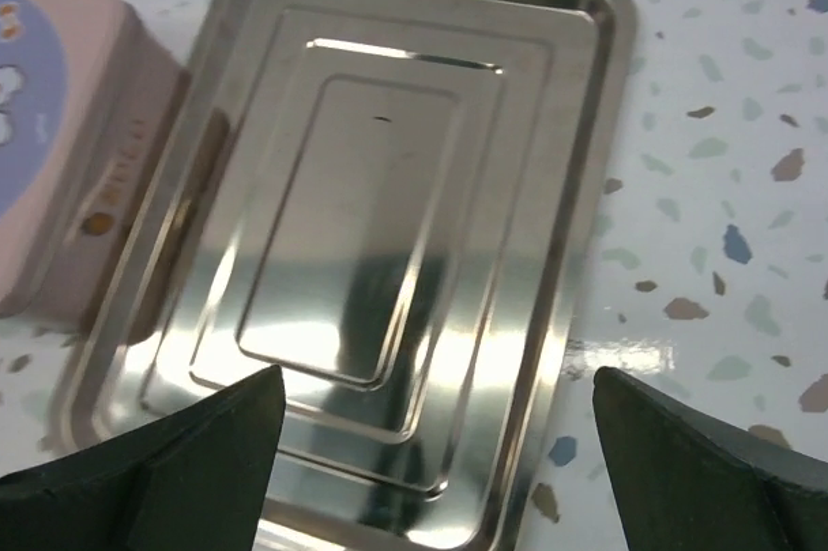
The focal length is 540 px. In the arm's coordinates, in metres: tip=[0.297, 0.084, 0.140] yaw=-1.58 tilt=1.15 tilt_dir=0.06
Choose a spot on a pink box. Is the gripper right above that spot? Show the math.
Pink box: pixel (85, 80)
Spot straight below the gripper: (474, 418)
Offset right in the picture ≈ -0.192 m
Offset up in the picture ≈ 0.164 m
Picture right, in the arm's axes = (cos(yaw), sin(yaw)) = (cos(-1.58), sin(-1.58)) = (-0.009, -1.000)
Picture up, in the arm's axes = (-sin(yaw), cos(yaw)) = (1.000, -0.009)
Move = offset right × picture right + offset up × picture up = -0.192 × (-0.009, -1.000) + 0.164 × (1.000, -0.009) = (0.166, 0.191) m
Goal = tip + move = (0.297, 0.084) + (0.166, 0.191) = (0.463, 0.275) m
Length of the move = √(0.166² + 0.191²) = 0.253 m
Lined up (within 0.02 m)? 0.253 ≥ 0.02, so no
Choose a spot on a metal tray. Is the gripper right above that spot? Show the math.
Metal tray: pixel (379, 207)
Spot straight below the gripper: (474, 418)
Offset right in the picture ≈ -0.051 m
Offset up in the picture ≈ 0.117 m
Picture right, in the arm's axes = (cos(yaw), sin(yaw)) = (cos(-1.58), sin(-1.58)) = (-0.009, -1.000)
Picture up, in the arm's axes = (-sin(yaw), cos(yaw)) = (1.000, -0.009)
Move = offset right × picture right + offset up × picture up = -0.051 × (-0.009, -1.000) + 0.117 × (1.000, -0.009) = (0.117, 0.050) m
Goal = tip + move = (0.297, 0.084) + (0.117, 0.050) = (0.414, 0.134) m
Length of the move = √(0.117² + 0.050²) = 0.127 m
Lined up (within 0.02 m)? 0.127 ≥ 0.02, so no
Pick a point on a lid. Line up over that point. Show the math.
Lid: pixel (60, 33)
Spot straight below the gripper: (474, 418)
Offset right in the picture ≈ -0.210 m
Offset up in the picture ≈ 0.195 m
Picture right, in the arm's axes = (cos(yaw), sin(yaw)) = (cos(-1.58), sin(-1.58)) = (-0.009, -1.000)
Picture up, in the arm's axes = (-sin(yaw), cos(yaw)) = (1.000, -0.009)
Move = offset right × picture right + offset up × picture up = -0.210 × (-0.009, -1.000) + 0.195 × (1.000, -0.009) = (0.197, 0.208) m
Goal = tip + move = (0.297, 0.084) + (0.197, 0.208) = (0.494, 0.292) m
Length of the move = √(0.197² + 0.208²) = 0.286 m
Lined up before the move (within 0.02 m)? 0.286 ≥ 0.02, so no
